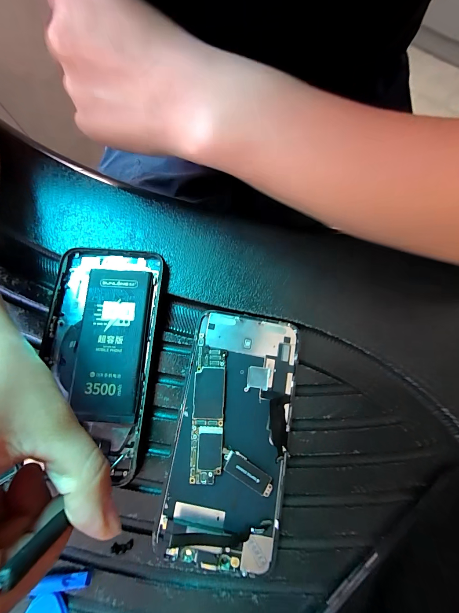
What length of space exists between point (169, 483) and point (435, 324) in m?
0.245

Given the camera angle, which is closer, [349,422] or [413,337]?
[349,422]

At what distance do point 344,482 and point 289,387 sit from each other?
66mm

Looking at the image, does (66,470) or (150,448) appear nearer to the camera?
(66,470)

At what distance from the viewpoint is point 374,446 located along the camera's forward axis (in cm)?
16.9

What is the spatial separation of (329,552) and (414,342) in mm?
177

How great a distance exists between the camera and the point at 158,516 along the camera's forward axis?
160 mm

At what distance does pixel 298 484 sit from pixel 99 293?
0.182 metres

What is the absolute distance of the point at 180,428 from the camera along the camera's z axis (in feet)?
0.560

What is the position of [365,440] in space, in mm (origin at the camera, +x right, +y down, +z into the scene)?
(87, 86, 170)

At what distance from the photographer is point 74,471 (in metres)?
0.111

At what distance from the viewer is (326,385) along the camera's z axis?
180 millimetres

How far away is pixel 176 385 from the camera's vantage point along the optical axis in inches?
7.11

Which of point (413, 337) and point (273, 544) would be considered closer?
point (273, 544)

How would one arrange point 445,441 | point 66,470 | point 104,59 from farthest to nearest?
point 445,441 → point 104,59 → point 66,470

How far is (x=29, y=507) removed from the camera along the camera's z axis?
116mm

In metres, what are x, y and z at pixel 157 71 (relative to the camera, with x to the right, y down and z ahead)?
(-0.039, -0.125, 0.141)

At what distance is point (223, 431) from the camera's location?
0.168m

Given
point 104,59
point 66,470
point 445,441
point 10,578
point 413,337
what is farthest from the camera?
point 413,337

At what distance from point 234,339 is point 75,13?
19.6cm

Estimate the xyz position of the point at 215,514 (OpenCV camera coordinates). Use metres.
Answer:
(-0.009, 0.125, 0.159)

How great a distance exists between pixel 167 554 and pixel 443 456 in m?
0.179

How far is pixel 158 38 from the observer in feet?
0.443
